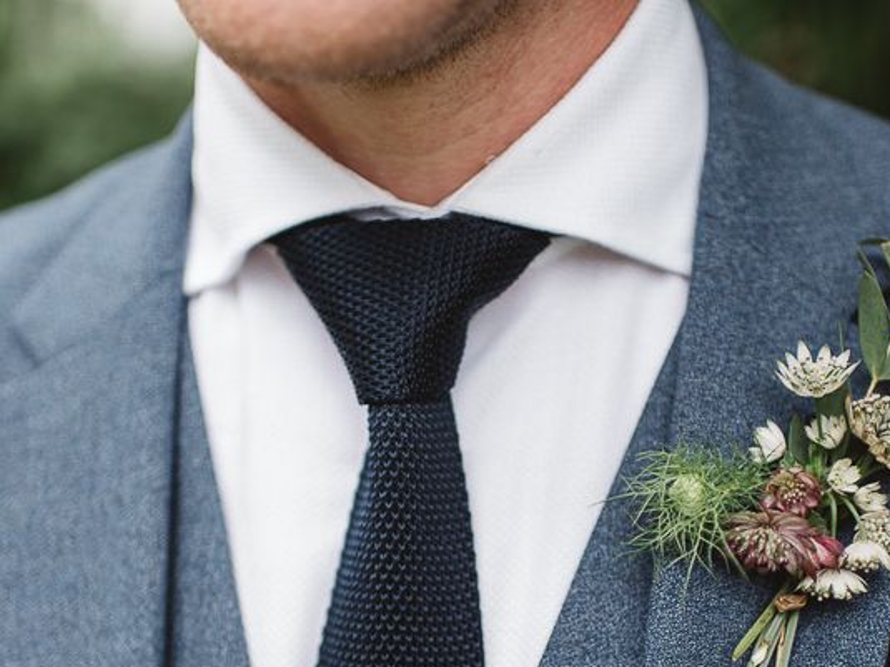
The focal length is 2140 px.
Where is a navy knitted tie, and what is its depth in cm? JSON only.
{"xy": [395, 589], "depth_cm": 65.1}
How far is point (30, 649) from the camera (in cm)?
66.3
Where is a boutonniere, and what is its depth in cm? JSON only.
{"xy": [820, 459], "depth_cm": 63.6}
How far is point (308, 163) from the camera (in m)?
0.68
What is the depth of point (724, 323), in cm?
65.2
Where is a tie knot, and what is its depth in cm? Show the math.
Position in the image: (403, 291)
Opposite edges: (316, 308), (543, 248)
Size in pixels = √((543 − 316)² + (308 − 248)²) = 235 px
True size ≈ 7.2 cm
Depth = focal length × true size ÷ size in pixels = 2140 × 7.2 ÷ 235 = 65.6 cm
